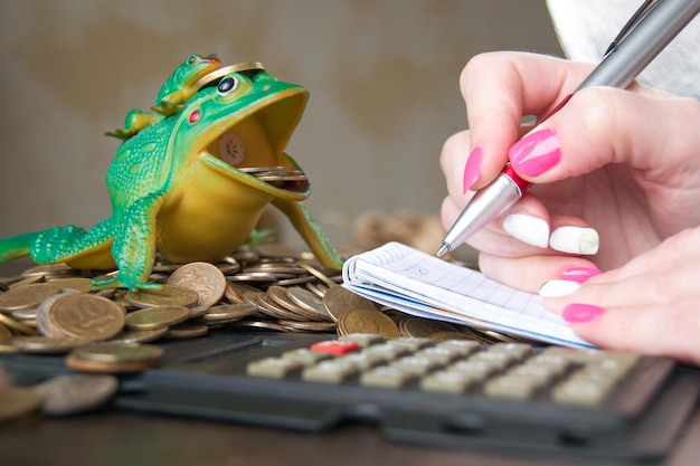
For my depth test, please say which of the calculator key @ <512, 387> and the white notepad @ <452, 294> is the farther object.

the white notepad

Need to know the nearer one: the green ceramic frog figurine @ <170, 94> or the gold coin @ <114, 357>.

the gold coin

